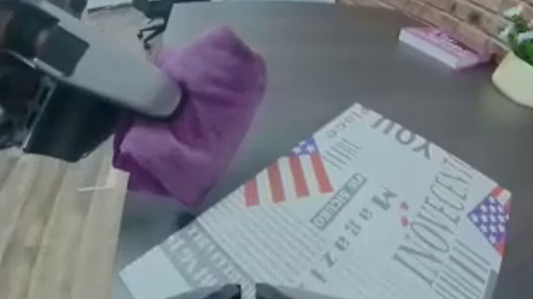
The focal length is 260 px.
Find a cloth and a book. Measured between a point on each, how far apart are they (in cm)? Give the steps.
Cloth: pixel (196, 117), depth ≈ 14.5 cm
Book: pixel (368, 215), depth ≈ 15.8 cm
Difference across the image ≈ 12.3 cm
Depth difference = 15.8 - 14.5 = 1.3 cm
Straight-line distance = sqrt(difference across the image^2 + depth difference^2) = sqrt(12.3^2 + 1.3^2) = 12.4 cm
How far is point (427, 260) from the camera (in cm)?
13.3
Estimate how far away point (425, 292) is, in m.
0.120
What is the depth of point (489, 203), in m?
0.161
